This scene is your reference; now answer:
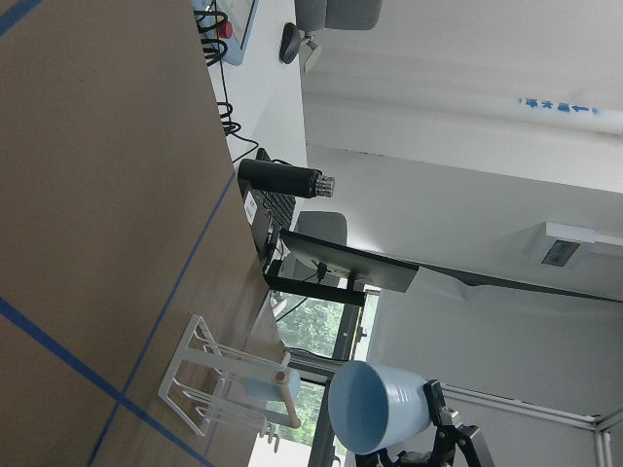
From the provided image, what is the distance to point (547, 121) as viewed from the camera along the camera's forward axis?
229.7 centimetres

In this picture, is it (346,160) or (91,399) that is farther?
(346,160)

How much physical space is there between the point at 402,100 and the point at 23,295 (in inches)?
92.41

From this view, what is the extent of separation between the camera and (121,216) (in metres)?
0.496

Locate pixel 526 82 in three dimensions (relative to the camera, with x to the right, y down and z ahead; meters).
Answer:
(1.205, -0.867, 2.543)

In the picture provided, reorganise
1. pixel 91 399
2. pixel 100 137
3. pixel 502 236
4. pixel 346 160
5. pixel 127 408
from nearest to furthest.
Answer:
pixel 100 137, pixel 91 399, pixel 127 408, pixel 346 160, pixel 502 236

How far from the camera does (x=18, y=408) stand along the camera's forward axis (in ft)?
1.307

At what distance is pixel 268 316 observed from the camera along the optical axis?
116.5 cm

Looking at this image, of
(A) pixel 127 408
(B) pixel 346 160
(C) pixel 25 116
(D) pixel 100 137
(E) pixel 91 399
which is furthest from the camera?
(B) pixel 346 160

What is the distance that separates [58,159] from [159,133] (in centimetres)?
16.0

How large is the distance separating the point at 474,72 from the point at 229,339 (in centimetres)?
229.3

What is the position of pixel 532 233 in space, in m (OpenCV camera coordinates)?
(1.233, -0.017, 2.524)

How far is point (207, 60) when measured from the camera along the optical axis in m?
0.674

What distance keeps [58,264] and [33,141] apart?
116 mm

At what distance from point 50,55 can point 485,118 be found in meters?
2.418

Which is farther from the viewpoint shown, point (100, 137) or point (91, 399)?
point (91, 399)

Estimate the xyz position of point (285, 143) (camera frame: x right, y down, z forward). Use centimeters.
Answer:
(-8.1, -28.8, 140.4)

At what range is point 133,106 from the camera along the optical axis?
481 millimetres

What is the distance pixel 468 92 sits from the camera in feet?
7.732

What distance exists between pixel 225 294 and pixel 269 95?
583mm

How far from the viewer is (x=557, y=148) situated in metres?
2.301

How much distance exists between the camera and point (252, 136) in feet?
3.674

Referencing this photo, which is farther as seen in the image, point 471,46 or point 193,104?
point 471,46
